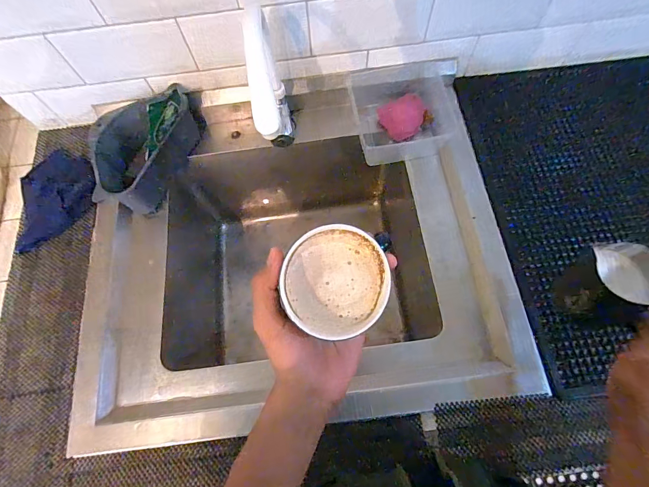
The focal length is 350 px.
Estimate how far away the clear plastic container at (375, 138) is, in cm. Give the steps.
Opposite edges: (353, 110), (451, 110)
Physical size ≈ 18.6 cm
Size in pixels = 451 - 353 = 98 px
Distance from the camera = focal length × physical size / size in pixels = 350 × 18.6 / 98 = 66.4 cm
